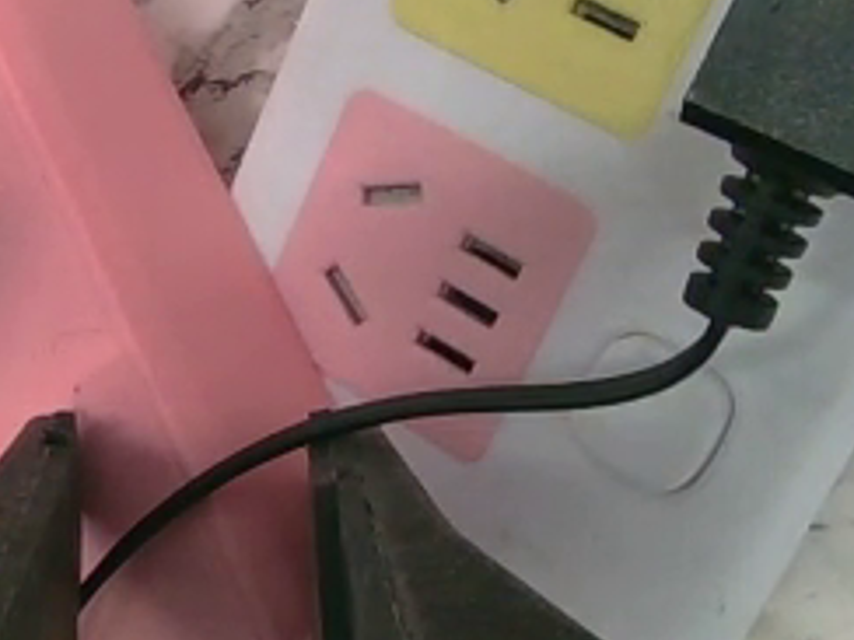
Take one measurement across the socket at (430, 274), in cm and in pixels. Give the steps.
Actual size ~ 3.2 cm
Endpoints: (303, 211), (544, 331)
Apparent size = sqrt((544 - 303)**2 + (331 - 211)**2) = 269 px
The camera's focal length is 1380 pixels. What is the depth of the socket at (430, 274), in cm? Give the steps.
Distance from the camera = focal length * actual size / apparent size = 1380 * 3.2 / 269 = 16.4 cm
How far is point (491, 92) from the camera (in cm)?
15.1
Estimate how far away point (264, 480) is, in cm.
14.5
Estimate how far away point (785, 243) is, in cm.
11.2
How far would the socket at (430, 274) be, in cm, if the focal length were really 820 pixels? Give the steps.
Distance from the camera = focal length * actual size / apparent size = 820 * 3.2 / 269 = 9.8 cm
